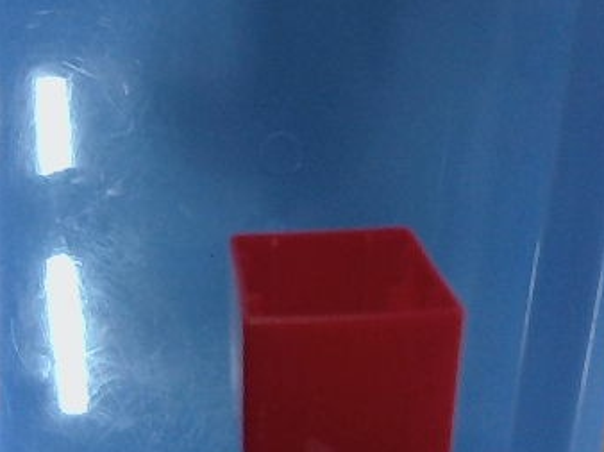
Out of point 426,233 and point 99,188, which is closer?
point 99,188

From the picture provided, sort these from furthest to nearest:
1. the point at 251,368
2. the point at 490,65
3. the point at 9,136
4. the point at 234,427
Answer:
1. the point at 234,427
2. the point at 490,65
3. the point at 9,136
4. the point at 251,368

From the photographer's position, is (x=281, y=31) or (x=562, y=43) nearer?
(x=281, y=31)

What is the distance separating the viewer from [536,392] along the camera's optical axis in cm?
35.0

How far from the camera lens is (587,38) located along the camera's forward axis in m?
0.315

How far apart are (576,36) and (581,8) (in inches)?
0.42

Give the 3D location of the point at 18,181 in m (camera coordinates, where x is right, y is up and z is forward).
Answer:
(-0.104, 0.016, 0.298)

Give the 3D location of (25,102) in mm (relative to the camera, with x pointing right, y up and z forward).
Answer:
(-99, 44, 292)

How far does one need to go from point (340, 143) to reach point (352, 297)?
0.193 metres

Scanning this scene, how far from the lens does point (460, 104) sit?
0.320 meters

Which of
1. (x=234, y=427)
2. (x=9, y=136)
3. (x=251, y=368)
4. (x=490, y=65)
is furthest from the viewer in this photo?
(x=234, y=427)

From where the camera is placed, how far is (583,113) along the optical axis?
1.046ft

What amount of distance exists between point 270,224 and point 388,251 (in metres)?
0.184

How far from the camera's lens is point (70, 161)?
0.984 feet

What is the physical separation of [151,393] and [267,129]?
0.379ft

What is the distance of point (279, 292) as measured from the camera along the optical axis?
0.127 metres

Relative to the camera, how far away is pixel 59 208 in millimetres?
304

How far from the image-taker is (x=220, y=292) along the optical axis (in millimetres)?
323

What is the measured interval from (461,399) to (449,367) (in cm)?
24.7

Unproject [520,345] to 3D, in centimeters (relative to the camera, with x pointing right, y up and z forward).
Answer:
(9.1, -5.0, 35.2)

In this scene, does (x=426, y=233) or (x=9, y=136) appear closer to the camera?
(x=9, y=136)

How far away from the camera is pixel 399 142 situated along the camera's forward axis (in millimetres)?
320

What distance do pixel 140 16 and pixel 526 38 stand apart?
0.475ft
